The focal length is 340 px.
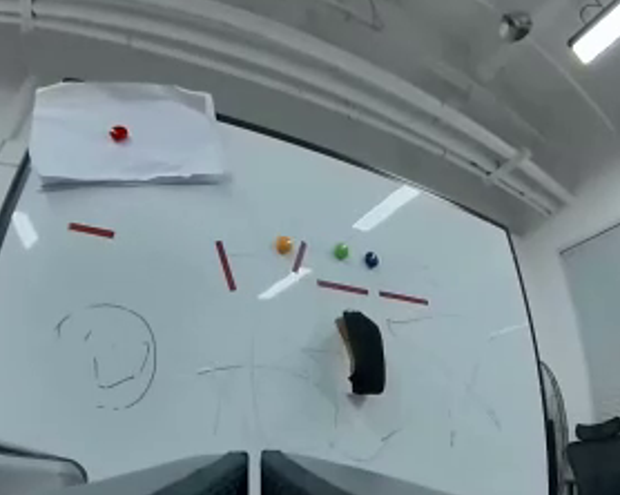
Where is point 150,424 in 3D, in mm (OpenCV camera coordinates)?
(-185, 211, 335)

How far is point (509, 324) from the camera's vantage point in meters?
0.813

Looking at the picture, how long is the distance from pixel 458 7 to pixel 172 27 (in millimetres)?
2044

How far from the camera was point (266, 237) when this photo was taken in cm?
54.1

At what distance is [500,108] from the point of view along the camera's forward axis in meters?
2.611

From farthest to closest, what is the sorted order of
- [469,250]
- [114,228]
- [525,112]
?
[525,112]
[469,250]
[114,228]

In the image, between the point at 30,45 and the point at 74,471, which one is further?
the point at 30,45

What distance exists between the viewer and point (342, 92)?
70.31 inches

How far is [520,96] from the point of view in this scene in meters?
2.619

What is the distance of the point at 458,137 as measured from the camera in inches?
85.72

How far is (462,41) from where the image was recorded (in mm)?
2393

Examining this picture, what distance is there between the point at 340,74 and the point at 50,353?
1.820 m

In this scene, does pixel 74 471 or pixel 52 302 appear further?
pixel 52 302

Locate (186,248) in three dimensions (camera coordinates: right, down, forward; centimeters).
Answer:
(-17.7, 0.0, 46.2)

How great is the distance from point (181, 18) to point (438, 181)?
1.963m

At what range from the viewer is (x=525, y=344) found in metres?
0.822

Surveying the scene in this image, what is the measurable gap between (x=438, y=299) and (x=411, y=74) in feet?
6.326

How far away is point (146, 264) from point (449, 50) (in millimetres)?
2896

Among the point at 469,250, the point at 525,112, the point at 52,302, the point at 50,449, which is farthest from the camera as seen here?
the point at 525,112

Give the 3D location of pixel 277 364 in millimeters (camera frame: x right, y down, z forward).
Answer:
(-43, 165, 454)

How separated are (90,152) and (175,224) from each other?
0.180m

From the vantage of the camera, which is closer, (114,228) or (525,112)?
(114,228)

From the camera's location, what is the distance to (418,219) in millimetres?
781
